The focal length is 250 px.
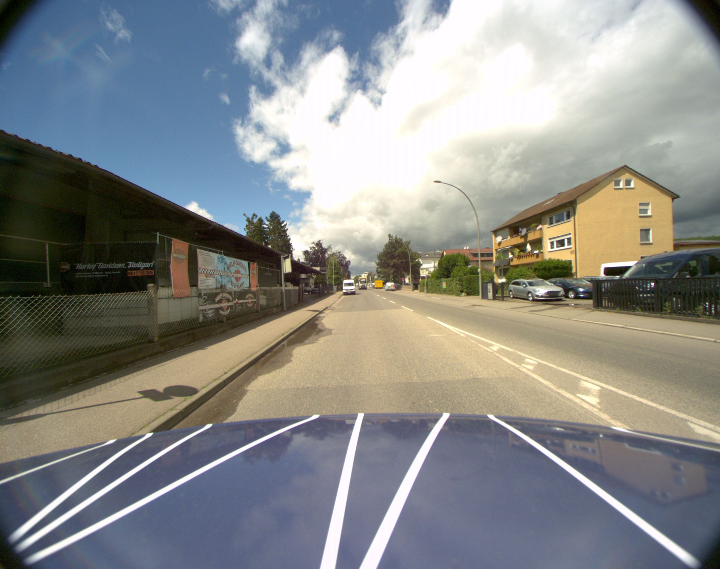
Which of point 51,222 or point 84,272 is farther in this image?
point 51,222

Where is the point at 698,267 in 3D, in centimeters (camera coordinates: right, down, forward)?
(1317, -76, 988)

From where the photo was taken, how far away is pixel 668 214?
25.3 m

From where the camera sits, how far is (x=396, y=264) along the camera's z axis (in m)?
55.3

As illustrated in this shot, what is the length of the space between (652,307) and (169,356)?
15423mm

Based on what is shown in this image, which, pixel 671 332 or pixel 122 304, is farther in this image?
pixel 671 332

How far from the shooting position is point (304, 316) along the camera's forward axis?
13741 mm

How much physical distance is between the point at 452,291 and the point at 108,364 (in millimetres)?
26967

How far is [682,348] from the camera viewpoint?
5953 mm

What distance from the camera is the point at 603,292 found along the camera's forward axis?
35.3 ft

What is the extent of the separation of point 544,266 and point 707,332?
823 inches

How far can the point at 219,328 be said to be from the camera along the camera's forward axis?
8.10 metres

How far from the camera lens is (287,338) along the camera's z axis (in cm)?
805

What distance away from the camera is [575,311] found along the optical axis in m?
12.1

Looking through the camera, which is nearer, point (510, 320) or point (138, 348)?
point (138, 348)

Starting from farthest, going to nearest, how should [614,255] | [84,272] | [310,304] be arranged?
[614,255]
[310,304]
[84,272]

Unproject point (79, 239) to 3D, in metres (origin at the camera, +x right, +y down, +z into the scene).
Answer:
(-10.17, -1.71, 9.12)

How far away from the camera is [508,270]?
39151 mm

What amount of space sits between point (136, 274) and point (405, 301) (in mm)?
18472

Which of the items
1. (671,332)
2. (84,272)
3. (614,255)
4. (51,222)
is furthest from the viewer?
(614,255)

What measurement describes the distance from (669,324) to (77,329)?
1785 cm

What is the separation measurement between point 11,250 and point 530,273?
3249cm

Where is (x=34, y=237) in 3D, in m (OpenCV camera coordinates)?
(-10.11, -1.53, 7.82)
